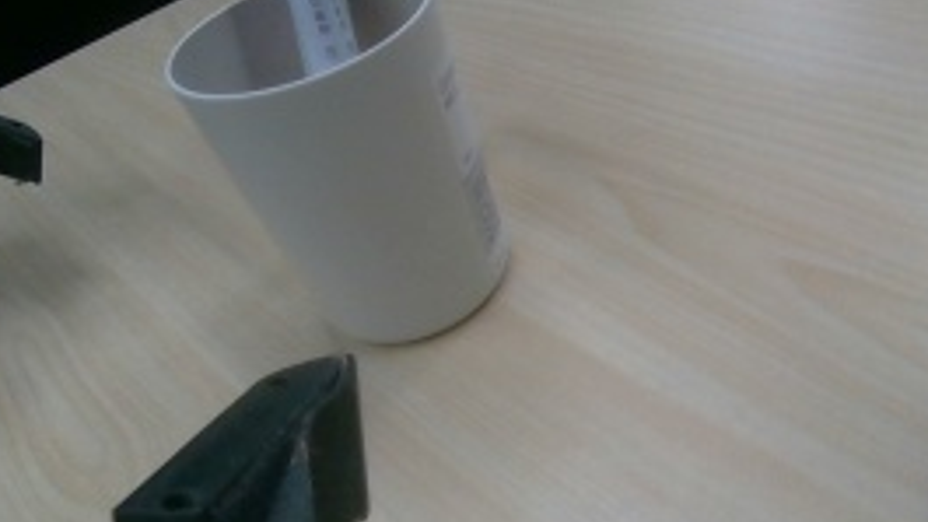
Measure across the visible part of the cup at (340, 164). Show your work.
True size ≈ 6.8 cm
Endpoints: (242, 194), (470, 125)
Size in the image = √((470 - 242)² + (194 - 125)²) = 238 px
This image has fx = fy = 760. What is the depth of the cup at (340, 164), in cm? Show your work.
Distance from the camera = focal length × true size / size in the image = 760 × 6.8 / 238 = 21.7 cm
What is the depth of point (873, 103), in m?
0.302
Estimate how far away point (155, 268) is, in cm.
32.1
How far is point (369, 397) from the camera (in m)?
0.247
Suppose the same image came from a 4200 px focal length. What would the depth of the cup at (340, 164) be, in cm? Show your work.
Distance from the camera = focal length × true size / size in the image = 4200 × 6.8 / 238 = 120.0 cm
